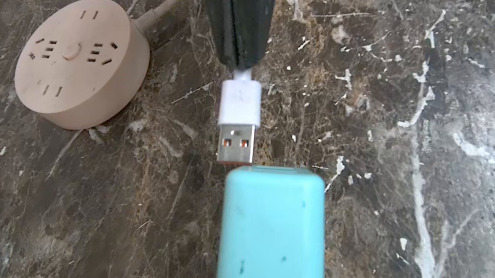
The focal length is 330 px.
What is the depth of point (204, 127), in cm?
23.6
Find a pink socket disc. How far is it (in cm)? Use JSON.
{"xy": [81, 61], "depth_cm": 24.8}
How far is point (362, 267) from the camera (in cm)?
17.9
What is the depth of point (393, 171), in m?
0.195
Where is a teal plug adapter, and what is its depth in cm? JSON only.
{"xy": [270, 244], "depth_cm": 7.9}
